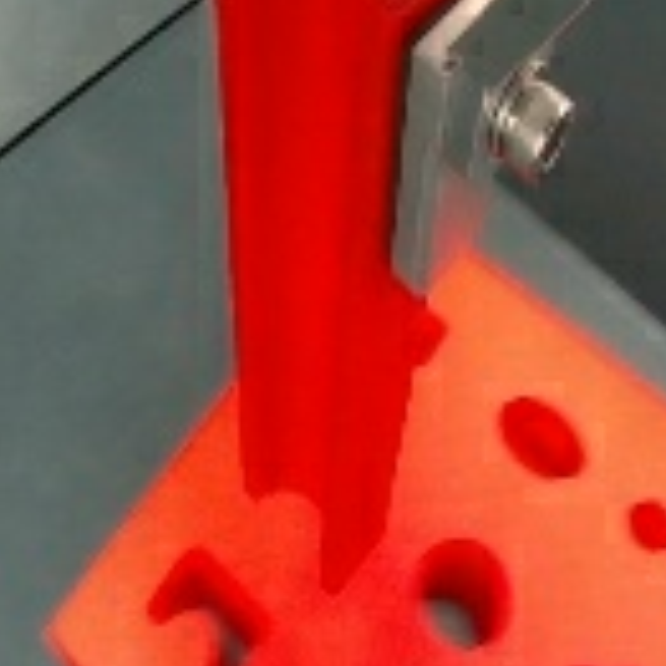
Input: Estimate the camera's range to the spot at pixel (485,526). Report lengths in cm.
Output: It's 33.6 cm away.
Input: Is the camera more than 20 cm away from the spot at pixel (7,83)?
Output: yes
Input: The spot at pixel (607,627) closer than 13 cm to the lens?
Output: no
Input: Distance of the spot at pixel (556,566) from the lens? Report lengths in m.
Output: The spot at pixel (556,566) sits about 0.331 m away.
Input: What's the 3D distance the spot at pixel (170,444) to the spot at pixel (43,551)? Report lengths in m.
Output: Approximately 0.071 m.
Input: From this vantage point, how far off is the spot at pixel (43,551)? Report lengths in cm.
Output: Looks like 37.2 cm.
